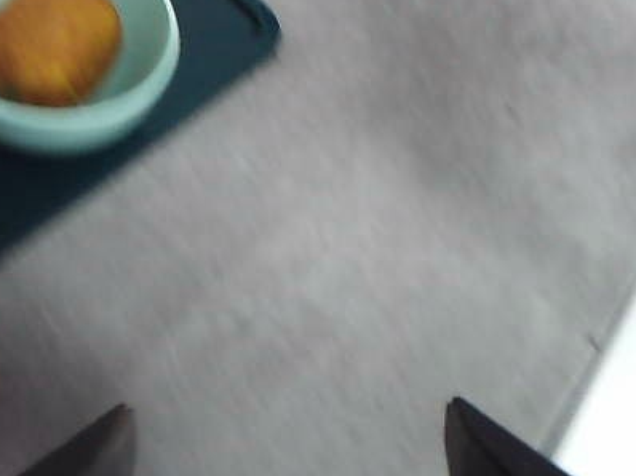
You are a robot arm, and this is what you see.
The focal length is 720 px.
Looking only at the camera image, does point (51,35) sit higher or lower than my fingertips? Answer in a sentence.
In the camera image, point (51,35) appears higher than the fingertips.
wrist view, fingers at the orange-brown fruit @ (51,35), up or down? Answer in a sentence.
For pointing at the orange-brown fruit @ (51,35), the required shift in the wrist image is up.
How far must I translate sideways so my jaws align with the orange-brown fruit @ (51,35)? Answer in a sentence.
Lining my fingers up with the orange-brown fruit @ (51,35) takes a sideways move of 11 cm left.
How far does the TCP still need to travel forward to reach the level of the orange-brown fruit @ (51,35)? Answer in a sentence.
The forward distance from the fingertips along the tool axis to the orange-brown fruit @ (51,35) is 24 cm.
